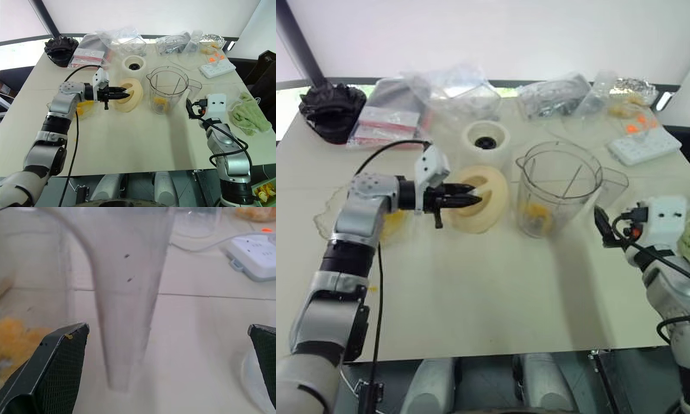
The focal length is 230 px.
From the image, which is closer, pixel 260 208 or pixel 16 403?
pixel 16 403

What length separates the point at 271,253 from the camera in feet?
1.214

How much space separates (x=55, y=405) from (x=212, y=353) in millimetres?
204

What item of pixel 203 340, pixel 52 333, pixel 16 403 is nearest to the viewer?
pixel 16 403

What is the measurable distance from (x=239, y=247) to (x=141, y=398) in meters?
0.299

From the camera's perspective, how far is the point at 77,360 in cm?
8.6

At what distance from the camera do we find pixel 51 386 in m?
0.063

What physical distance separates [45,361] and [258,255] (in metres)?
0.375

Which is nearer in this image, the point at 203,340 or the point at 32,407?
the point at 32,407

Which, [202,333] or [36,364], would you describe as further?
[202,333]

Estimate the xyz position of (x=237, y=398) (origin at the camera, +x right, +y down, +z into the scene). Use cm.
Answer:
(8.8, 7.9, 20.3)

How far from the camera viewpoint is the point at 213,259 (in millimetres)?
386

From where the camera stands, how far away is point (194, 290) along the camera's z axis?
0.321 meters

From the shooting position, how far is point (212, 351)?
24.4 centimetres

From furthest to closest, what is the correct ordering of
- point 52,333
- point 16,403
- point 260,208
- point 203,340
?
point 260,208, point 203,340, point 52,333, point 16,403

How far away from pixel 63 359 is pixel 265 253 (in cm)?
38.7

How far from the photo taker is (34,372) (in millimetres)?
60

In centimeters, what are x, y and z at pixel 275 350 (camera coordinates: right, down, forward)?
(4.9, 1.5, 8.3)

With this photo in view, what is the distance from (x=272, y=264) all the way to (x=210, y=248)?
0.340 ft

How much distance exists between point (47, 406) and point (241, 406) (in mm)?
187

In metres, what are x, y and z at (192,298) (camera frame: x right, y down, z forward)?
(0.072, -0.015, 0.307)

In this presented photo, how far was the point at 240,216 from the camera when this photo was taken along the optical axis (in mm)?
518

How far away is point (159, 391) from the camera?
199 mm
